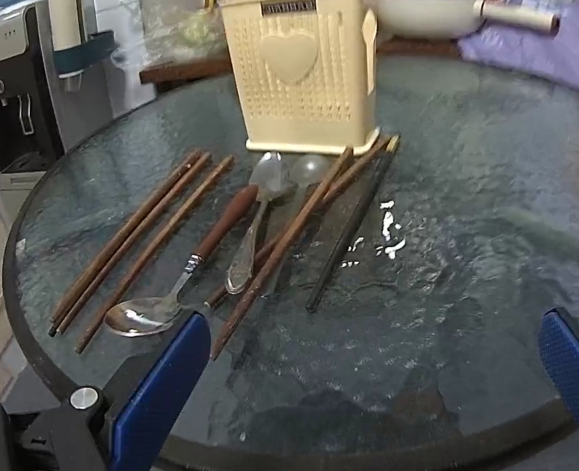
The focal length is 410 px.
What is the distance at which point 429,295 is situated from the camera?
0.23 meters

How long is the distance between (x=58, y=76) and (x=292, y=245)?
2.971 feet

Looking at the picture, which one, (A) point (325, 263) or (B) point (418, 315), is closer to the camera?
(B) point (418, 315)

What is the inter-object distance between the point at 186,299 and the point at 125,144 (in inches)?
13.41

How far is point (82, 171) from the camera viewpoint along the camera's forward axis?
1.528ft

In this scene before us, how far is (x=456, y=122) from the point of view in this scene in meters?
0.42

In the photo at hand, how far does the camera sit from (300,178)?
0.34 meters

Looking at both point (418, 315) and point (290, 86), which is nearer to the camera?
point (418, 315)

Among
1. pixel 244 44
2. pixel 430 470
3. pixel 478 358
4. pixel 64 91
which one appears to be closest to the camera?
pixel 430 470

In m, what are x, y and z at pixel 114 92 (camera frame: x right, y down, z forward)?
(-0.534, -0.398, 1.076)

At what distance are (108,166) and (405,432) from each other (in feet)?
1.44

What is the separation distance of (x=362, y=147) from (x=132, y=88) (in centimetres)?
92.0

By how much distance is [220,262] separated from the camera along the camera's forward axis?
28.1 cm

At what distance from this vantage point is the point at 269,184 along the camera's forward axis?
1.094ft

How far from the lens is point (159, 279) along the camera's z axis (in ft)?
0.90

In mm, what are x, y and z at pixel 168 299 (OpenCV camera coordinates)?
(-79, 42, 253)

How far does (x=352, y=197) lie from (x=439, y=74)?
1.342ft

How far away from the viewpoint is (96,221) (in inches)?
13.95

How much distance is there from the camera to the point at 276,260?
0.26 metres

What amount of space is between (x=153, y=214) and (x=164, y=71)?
0.75 metres

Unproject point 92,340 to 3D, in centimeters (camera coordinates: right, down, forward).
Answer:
(-12.8, 6.8, 23.3)

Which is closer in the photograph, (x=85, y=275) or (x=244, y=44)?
(x=85, y=275)

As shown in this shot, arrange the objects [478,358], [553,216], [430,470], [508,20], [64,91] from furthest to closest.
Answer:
[64,91] → [508,20] → [553,216] → [478,358] → [430,470]
